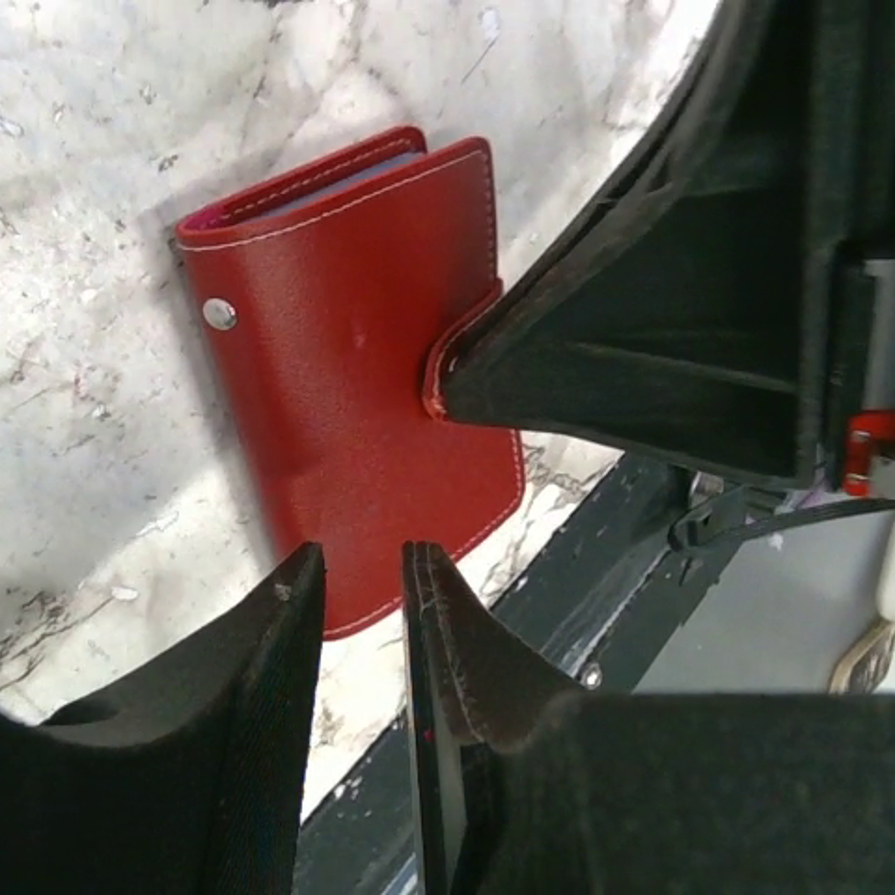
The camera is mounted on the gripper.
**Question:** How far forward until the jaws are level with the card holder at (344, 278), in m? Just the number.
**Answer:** 0.052

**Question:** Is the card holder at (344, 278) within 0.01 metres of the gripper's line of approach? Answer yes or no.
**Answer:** no

